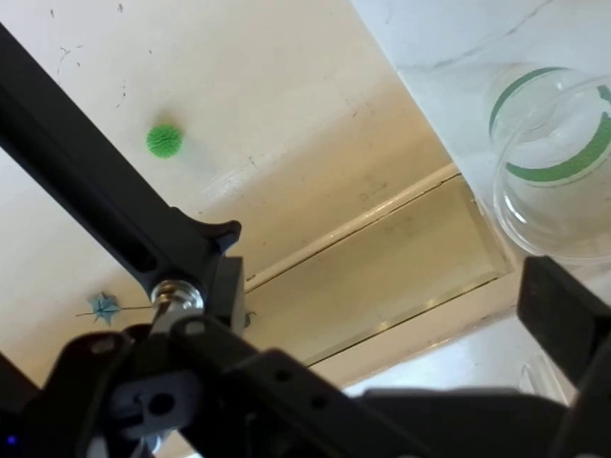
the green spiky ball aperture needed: 43 mm.
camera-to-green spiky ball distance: 606 mm.
